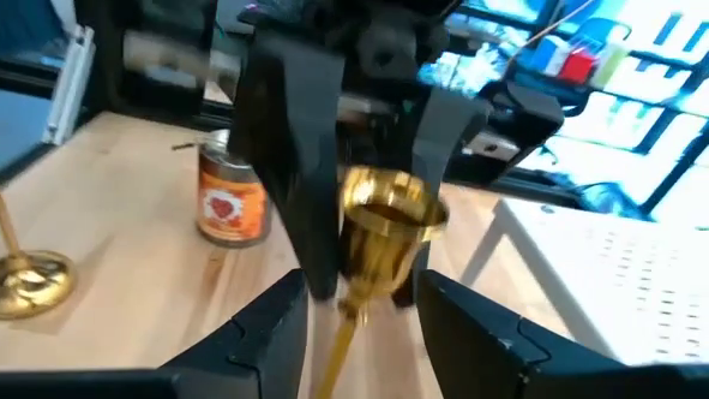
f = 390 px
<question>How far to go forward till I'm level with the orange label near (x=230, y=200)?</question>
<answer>9.3 inches</answer>
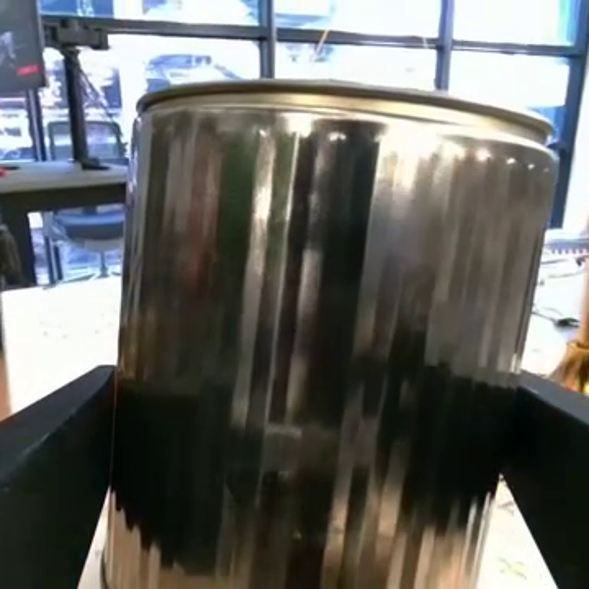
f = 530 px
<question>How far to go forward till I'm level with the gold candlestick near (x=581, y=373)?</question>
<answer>2.2 inches</answer>
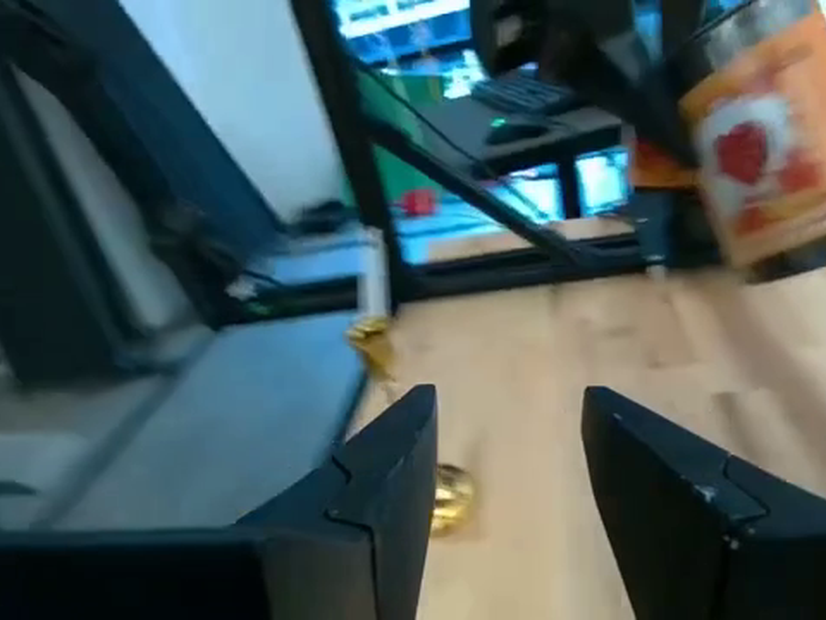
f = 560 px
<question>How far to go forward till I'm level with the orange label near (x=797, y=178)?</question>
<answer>3.6 inches</answer>
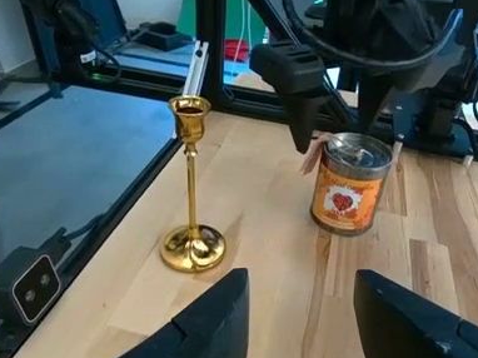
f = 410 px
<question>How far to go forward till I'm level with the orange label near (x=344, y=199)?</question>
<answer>12.3 inches</answer>
